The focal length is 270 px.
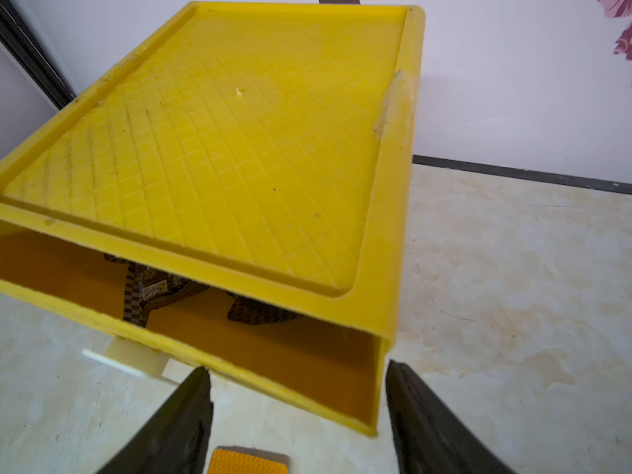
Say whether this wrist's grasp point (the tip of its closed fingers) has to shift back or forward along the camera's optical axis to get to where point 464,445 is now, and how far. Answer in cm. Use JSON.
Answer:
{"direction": "back", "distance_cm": 3.3}

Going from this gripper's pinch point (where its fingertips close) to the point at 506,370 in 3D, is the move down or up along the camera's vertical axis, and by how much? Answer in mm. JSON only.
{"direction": "down", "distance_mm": 73}

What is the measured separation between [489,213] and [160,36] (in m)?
0.404

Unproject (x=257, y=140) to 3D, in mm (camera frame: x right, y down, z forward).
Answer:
(-28, -43, 124)

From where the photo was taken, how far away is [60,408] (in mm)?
260

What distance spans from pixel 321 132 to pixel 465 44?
13.18 inches

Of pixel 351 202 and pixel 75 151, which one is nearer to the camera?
pixel 351 202

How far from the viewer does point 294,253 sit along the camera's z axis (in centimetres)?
9.1

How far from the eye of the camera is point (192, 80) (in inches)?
6.04

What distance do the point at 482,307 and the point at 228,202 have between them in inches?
12.09

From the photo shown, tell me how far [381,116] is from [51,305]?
178mm

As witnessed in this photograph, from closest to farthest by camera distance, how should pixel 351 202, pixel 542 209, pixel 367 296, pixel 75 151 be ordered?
pixel 367 296, pixel 351 202, pixel 75 151, pixel 542 209

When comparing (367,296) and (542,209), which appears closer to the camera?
(367,296)

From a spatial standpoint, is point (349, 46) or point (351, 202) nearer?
point (351, 202)

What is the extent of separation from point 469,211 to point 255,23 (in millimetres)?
330

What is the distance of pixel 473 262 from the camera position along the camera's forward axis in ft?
1.093

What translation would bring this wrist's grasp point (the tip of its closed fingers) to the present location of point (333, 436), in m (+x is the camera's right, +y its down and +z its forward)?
(0.020, 0.121, 0.152)

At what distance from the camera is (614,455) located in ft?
0.796

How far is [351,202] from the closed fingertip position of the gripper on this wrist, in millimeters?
63

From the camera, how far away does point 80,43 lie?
1.500 ft

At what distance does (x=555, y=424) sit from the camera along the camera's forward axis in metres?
0.253

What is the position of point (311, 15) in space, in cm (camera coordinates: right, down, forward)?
(-0.4, -15.1, 18.9)

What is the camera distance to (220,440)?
0.247 metres

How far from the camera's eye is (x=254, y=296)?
0.079m

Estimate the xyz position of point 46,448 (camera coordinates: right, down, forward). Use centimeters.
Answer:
(-25.9, 18.9, 24.4)

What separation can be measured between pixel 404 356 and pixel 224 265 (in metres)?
0.250

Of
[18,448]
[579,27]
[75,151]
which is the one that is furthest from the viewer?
[579,27]
